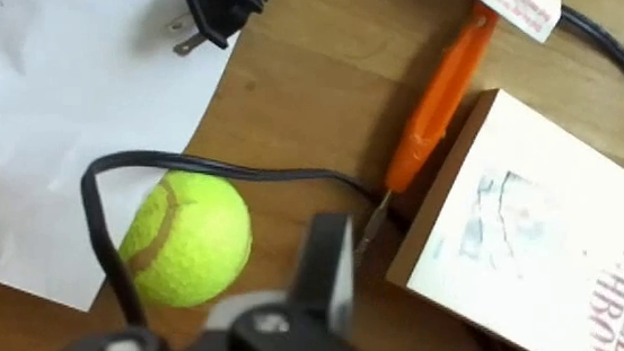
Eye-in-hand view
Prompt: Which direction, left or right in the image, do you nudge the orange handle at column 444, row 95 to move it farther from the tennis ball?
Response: right

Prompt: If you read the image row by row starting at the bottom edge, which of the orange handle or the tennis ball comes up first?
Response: the tennis ball

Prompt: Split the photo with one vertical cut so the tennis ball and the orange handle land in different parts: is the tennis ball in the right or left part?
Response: left

